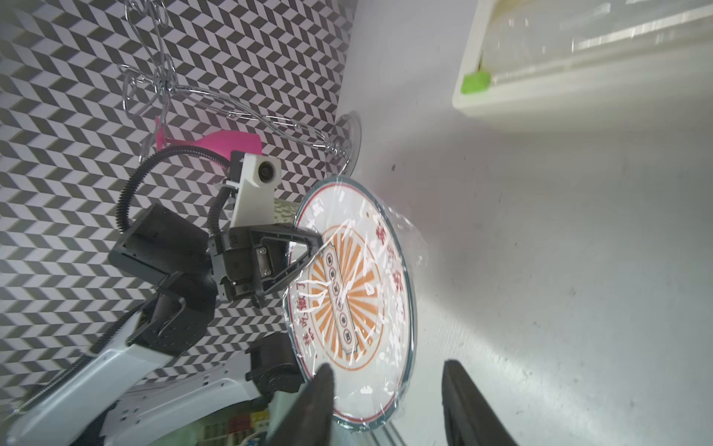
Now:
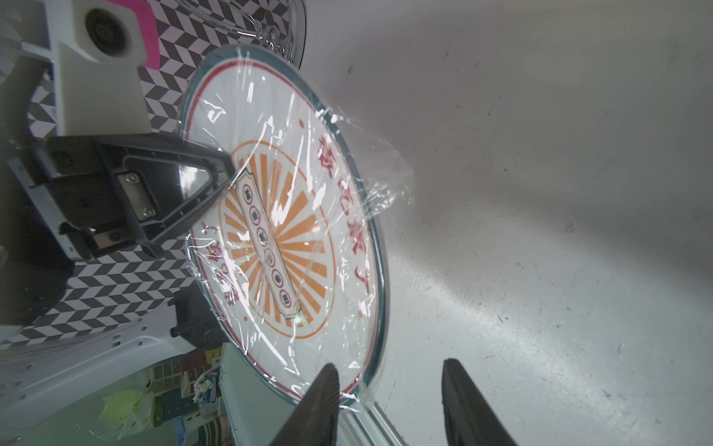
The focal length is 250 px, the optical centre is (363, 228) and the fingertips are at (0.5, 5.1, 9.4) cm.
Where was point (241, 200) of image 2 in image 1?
[325, 264]
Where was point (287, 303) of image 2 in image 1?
[348, 340]
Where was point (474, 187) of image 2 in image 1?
[492, 256]
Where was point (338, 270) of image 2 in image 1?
[385, 309]
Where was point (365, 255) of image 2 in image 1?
[402, 298]
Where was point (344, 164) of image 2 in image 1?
[390, 236]
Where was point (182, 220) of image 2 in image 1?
[286, 278]
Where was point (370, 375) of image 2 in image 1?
[398, 399]
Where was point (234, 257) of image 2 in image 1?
[313, 306]
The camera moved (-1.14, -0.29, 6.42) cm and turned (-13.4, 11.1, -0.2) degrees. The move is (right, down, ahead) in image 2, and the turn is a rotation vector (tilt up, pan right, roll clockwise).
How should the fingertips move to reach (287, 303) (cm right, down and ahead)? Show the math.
In image 1: (348, 340)
Lens distortion: small, but non-square pixels can throw off triangulation
Depth by eye ~ 15.4 cm
Right of the camera ~ -4.7 cm
Down from the camera ~ 4.3 cm
From the fingertips = (right, down, depth) - fingertips = (-4.7, 4.3, 15.4) - (0.5, 5.1, 9.4) = (-5.2, -0.8, 6.0) cm
Between the fingers? no
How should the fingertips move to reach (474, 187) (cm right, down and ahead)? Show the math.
In image 1: (492, 256)
Lens distortion: small
With the camera's turn undone = (492, 256) rotated by (13.4, -11.1, 0.2) degrees = (436, 198)
Disparity in x = 436 - 474 = -38 px
Pixels from centre = 436 - 363 = 73 px
Depth = (focal length * move right - pixels from centre * move ahead) / disparity = (250 * (-1.14) - 73 * 6.42) / (-38) = (-285 - 468.66) / (-38) = -753.66 / (-38) = 19.8 cm
Right of the camera ~ 8.8 cm
Down from the camera ~ -3.0 cm
From the fingertips = (right, down, depth) - fingertips = (8.8, -3.0, 19.8) - (0.5, 5.1, 9.4) = (8.3, -8.1, 10.4) cm
Between the fingers? no
